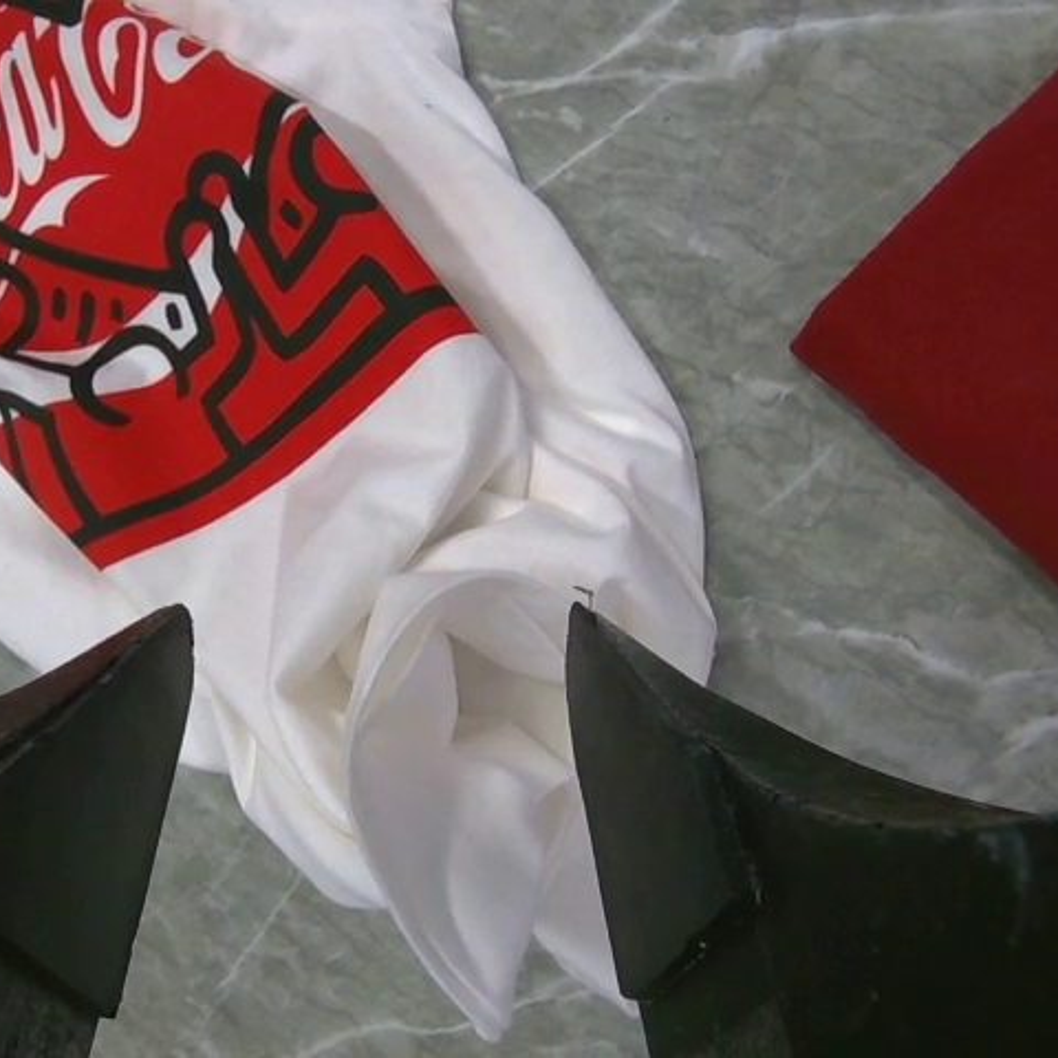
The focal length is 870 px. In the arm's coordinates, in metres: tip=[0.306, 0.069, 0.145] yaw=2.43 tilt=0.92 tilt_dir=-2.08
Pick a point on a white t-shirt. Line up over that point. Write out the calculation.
White t-shirt: pixel (58, 303)
Spot straight below the gripper: (454, 604)
Offset right in the image ≈ -0.155 m
Offset up in the image ≈ 0.100 m
Image right, in the arm's axes = (cos(yaw), sin(yaw)) = (cos(2.43), sin(2.43)) = (-0.757, 0.653)
Image up, in the arm's axes = (-sin(yaw), cos(yaw)) = (-0.653, -0.757)
Move = offset right × image right + offset up × image up = -0.155 × (-0.757, 0.653) + 0.100 × (-0.653, -0.757) = (0.052, -0.177) m
New position = tip + move = (0.306, 0.069) + (0.052, -0.177) = (0.358, -0.108) m
Distance to move = √(0.052² + (-0.177)²) = 0.184 m
Lined up before moving (within 0.02 m)? 0.184 ≥ 0.02, so no
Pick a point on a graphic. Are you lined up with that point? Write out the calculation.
Graphic: pixel (95, 225)
Spot straight below the gripper: (454, 604)
Offset right in the image ≈ -0.136 m
Offset up in the image ≈ 0.123 m
Image right, in the arm's axes = (cos(yaw), sin(yaw)) = (cos(2.43), sin(2.43)) = (-0.757, 0.653)
Image up, in the arm's axes = (-sin(yaw), cos(yaw)) = (-0.653, -0.757)
Move = offset right × image right + offset up × image up = -0.136 × (-0.757, 0.653) + 0.123 × (-0.653, -0.757) = (0.023, -0.182) m
New position = tip + move = (0.306, 0.069) + (0.023, -0.182) = (0.329, -0.113) m
Distance to move = √(0.023² + (-0.182)²) = 0.183 m
Lined up (within 0.02 m)? 0.183 ≥ 0.02, so no
